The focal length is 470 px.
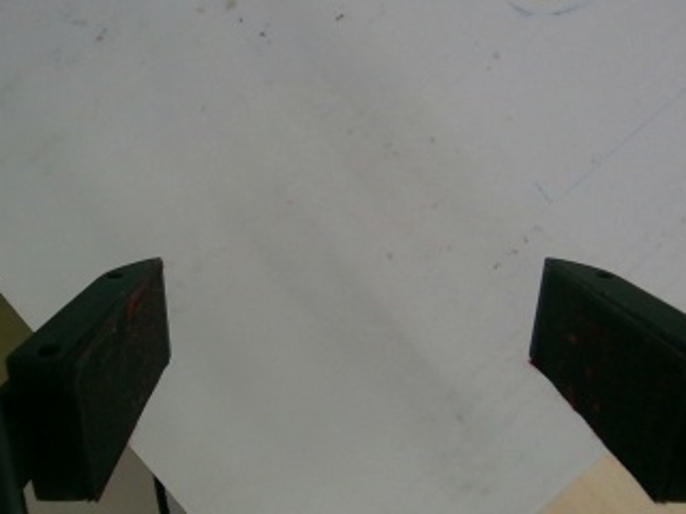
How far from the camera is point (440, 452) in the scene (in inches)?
9.37

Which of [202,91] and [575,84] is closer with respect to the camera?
[202,91]

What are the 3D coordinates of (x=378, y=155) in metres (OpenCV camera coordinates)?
(0.017, -0.051, 0.238)

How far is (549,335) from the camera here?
97 millimetres

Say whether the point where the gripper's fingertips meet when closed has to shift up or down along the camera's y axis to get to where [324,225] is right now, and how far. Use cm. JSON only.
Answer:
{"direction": "up", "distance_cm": 2.4}

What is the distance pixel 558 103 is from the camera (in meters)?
0.25

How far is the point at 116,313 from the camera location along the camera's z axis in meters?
0.07

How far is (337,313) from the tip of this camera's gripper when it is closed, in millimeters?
122

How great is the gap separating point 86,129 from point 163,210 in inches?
2.18

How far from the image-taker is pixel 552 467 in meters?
0.25

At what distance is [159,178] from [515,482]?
0.24 meters

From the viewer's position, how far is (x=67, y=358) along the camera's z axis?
62 mm

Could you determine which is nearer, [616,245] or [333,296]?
[333,296]

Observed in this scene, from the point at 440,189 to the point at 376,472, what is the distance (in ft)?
0.48

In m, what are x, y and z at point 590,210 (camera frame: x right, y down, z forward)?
(0.128, -0.024, 0.252)

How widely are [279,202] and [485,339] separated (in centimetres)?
12.5

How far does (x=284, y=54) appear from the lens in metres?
0.23

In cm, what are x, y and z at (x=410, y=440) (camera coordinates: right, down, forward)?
(3.3, 9.2, 23.6)

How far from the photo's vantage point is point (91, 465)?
6.6 centimetres

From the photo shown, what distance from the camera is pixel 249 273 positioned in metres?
0.23

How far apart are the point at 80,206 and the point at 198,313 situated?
0.08m

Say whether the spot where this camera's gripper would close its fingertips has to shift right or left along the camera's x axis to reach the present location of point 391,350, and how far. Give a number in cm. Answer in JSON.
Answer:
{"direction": "right", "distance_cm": 2.4}

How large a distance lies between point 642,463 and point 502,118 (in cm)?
20.4

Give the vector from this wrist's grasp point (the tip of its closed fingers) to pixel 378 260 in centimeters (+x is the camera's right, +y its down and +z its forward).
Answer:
(1.8, -0.7, 12.4)

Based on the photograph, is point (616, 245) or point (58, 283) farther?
point (616, 245)
